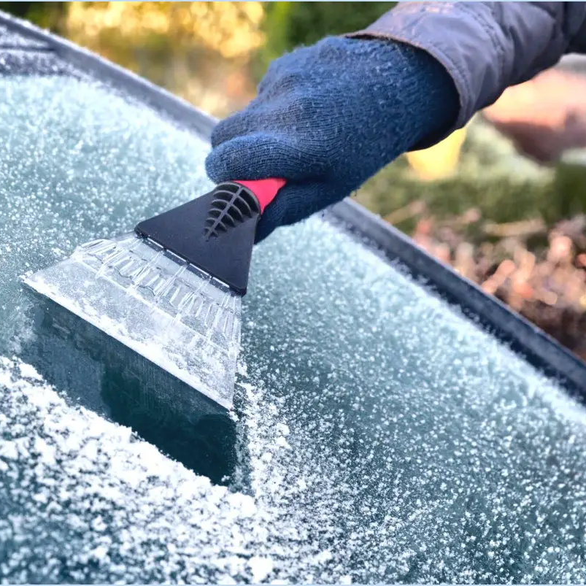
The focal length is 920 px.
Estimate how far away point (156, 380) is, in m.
0.360
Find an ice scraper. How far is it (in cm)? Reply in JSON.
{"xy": [171, 285], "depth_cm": 40.6}
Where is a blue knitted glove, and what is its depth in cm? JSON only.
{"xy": [331, 121], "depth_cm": 44.9}
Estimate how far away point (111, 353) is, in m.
0.363
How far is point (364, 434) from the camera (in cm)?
39.1
